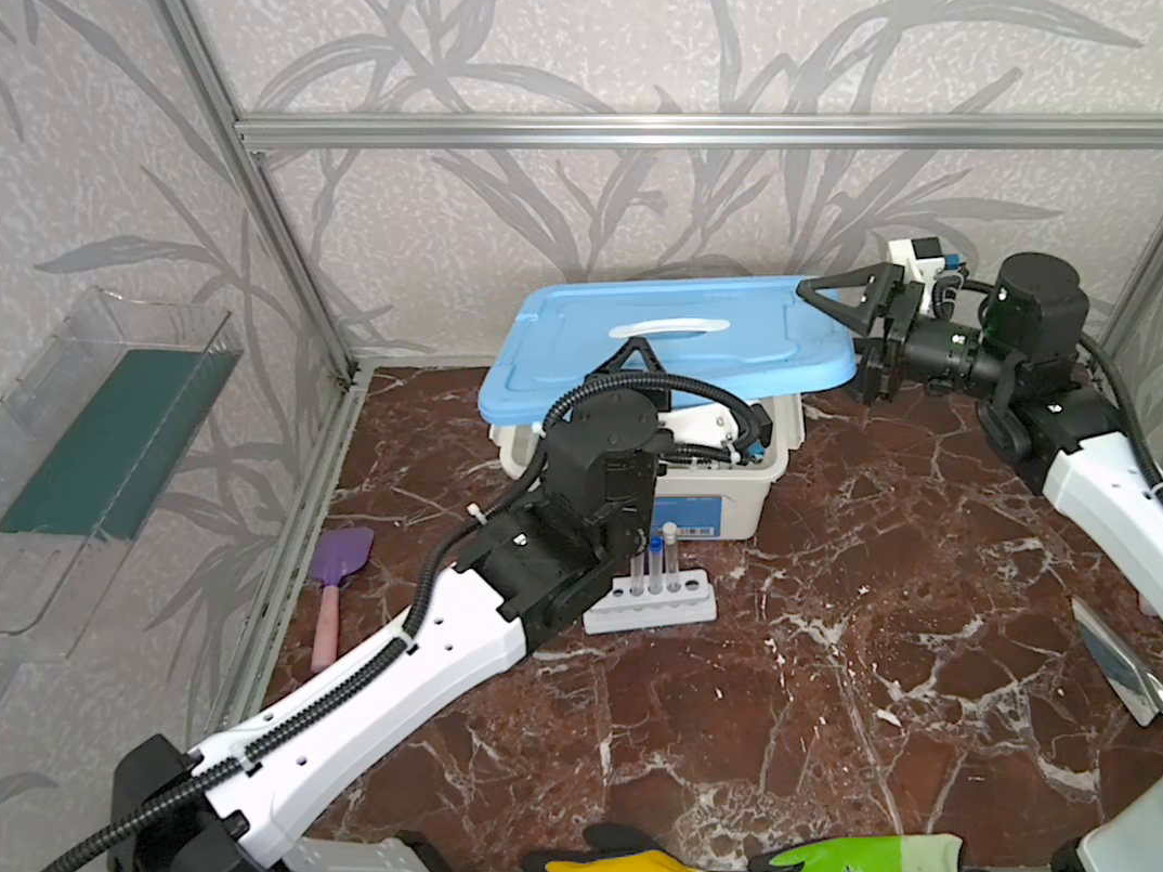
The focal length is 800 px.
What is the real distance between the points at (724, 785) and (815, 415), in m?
0.545
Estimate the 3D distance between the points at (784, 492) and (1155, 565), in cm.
61.2
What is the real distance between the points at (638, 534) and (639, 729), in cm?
41.7
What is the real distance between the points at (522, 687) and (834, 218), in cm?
73.1
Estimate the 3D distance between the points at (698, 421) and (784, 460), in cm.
31.2
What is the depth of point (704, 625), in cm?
96.2
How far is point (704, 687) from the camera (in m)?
0.919
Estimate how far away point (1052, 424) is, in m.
0.590
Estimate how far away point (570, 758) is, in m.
0.866
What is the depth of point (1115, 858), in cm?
62.6
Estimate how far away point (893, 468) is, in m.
1.129
